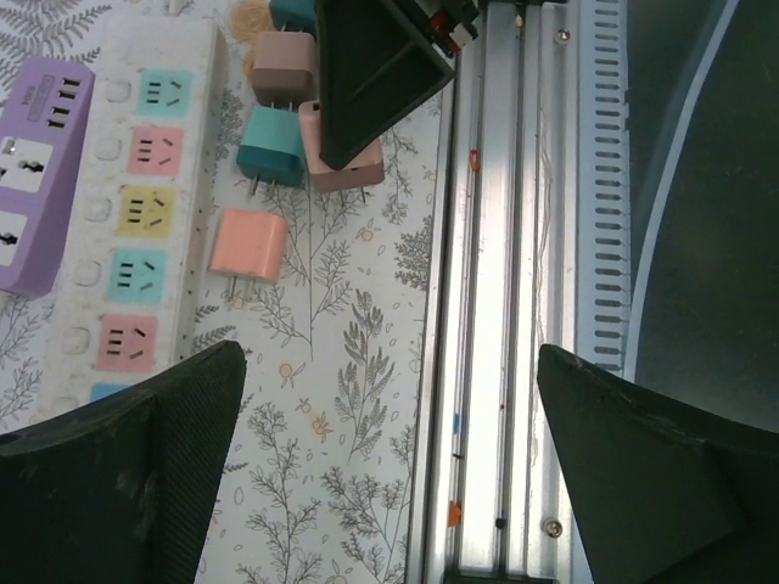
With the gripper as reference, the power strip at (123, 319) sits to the left.
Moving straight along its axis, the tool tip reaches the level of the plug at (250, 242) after 5.4 inches.
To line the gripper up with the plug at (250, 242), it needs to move 3.5 inches left.
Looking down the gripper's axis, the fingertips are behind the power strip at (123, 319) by 3.6 inches.
